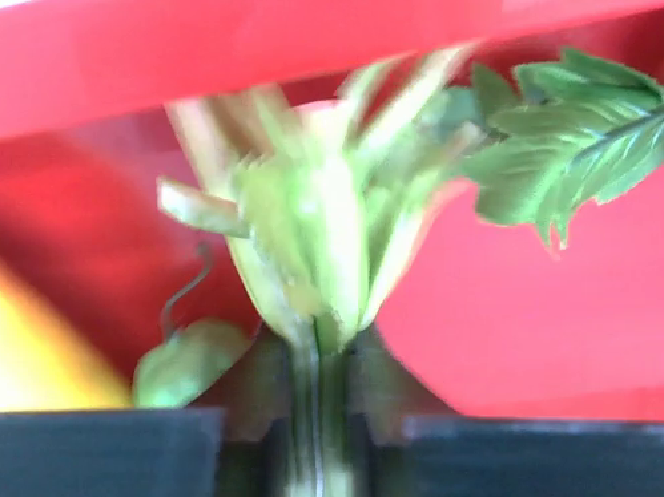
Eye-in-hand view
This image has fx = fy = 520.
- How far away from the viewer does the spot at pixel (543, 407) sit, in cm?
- The depth is 19.3 centimeters.
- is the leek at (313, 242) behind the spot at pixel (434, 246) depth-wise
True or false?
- False.
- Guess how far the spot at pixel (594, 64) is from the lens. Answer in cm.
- It's roughly 10.9 centimeters from the lens.
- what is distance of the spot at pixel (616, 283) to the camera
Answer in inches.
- That's 6.2 inches.
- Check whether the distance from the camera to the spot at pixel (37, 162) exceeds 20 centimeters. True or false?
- False.
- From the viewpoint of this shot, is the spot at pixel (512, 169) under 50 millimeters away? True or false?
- False.
